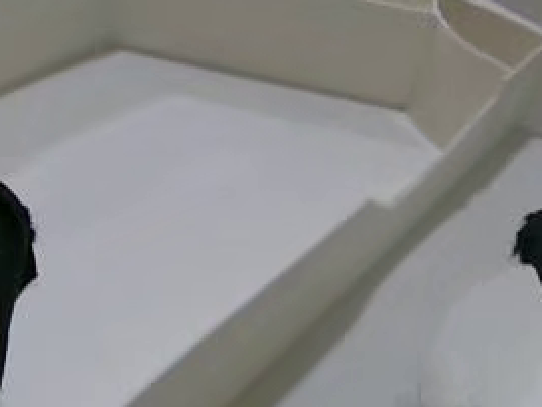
Between the spot at pixel (327, 301) and the spot at pixel (275, 7), which is nearer the lens? Answer: The spot at pixel (327, 301)
In terms of depth, which comes first from the camera: the spot at pixel (293, 387) or the spot at pixel (408, 19)? Answer: The spot at pixel (293, 387)
What's the distance between the spot at pixel (327, 301) and the spot at pixel (275, 7), in cm? A rough figure will do. Say it as you would aloud. Answer: Ten centimetres
